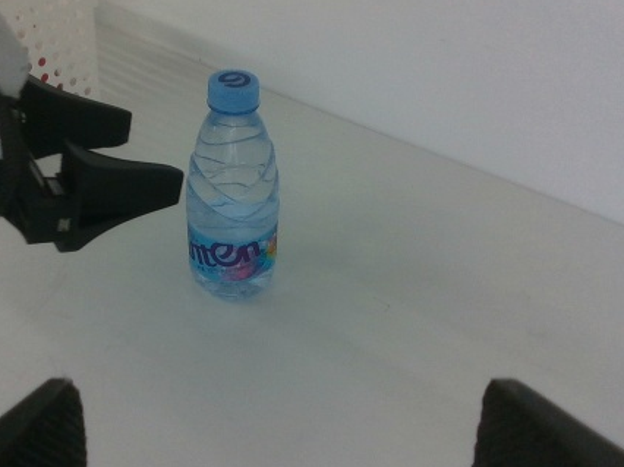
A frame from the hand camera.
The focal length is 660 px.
estimated width of the blue cap ... 3.1 cm.
point-to-point distance the blue cap @ 235,84–the bottle @ 235,172 ... 5.6 cm.
